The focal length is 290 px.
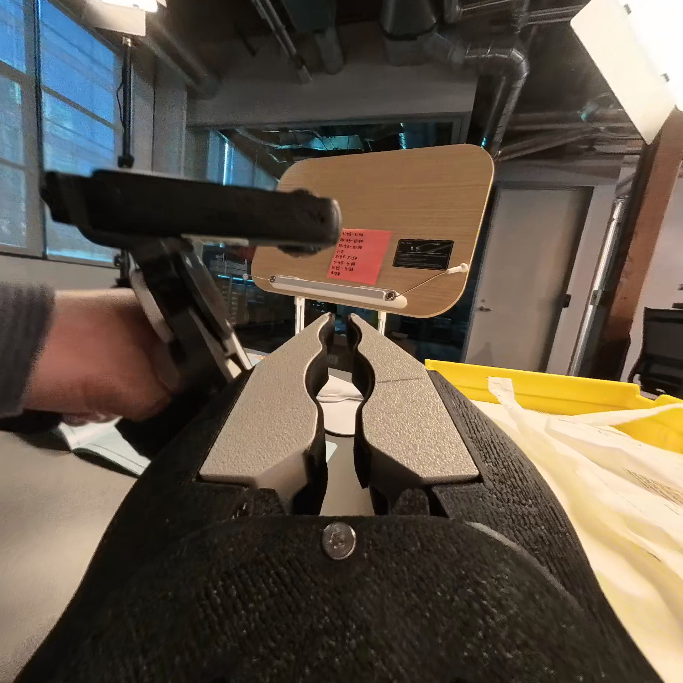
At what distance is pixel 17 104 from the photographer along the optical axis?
224.0 cm

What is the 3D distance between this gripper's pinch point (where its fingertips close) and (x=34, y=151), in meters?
3.72

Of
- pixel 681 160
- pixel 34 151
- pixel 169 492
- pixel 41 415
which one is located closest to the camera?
pixel 169 492

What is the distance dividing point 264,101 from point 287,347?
3715 mm

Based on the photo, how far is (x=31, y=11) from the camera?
2214 millimetres

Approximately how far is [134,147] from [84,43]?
0.77 meters

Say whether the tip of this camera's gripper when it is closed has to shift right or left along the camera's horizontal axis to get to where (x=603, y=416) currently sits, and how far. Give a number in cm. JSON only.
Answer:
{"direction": "right", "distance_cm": 22.8}

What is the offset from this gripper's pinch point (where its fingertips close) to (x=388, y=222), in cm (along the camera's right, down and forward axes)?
(6.5, -15.0, 24.1)

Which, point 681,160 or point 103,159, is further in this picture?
point 103,159

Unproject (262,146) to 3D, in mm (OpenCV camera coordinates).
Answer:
(-1176, -2908, 4278)

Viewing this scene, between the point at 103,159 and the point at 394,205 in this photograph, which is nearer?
the point at 394,205

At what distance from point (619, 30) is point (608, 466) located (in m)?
0.63

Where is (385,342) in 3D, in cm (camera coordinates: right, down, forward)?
(1.7, 0.0, 11.1)

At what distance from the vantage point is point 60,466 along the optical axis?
22.0cm

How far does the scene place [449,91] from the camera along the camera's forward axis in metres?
2.34

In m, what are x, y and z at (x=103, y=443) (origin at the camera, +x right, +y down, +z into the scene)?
(-0.205, 0.088, 0.247)

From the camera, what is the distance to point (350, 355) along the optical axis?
316.2cm

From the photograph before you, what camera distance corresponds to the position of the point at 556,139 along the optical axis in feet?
9.21

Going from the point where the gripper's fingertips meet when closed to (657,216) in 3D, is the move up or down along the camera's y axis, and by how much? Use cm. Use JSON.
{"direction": "up", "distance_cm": 87.8}

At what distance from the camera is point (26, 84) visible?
89.15 inches

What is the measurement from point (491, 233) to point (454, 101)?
66.21 inches

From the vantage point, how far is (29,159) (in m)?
2.35

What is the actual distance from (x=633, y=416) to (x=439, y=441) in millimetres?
275

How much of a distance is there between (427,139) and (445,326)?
93.77 inches

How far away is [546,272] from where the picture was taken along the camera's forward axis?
11.266 feet

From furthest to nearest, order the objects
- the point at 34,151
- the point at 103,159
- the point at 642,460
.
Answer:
the point at 103,159 > the point at 34,151 > the point at 642,460

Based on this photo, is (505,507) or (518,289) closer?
(505,507)
